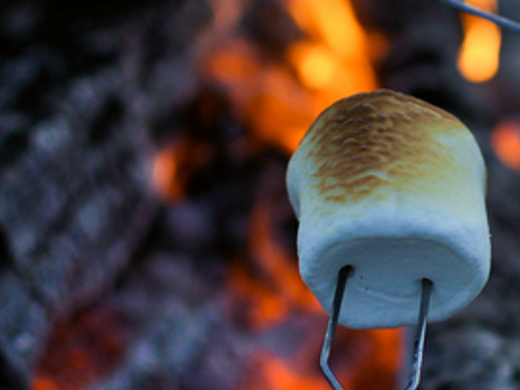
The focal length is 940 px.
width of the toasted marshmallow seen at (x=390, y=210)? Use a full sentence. The width across the toasted marshmallow seen at (x=390, y=210) works out to 31 millimetres.
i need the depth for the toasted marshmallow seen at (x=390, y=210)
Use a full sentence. The distance from the camera to the toasted marshmallow seen at (x=390, y=210) is 146 millimetres.
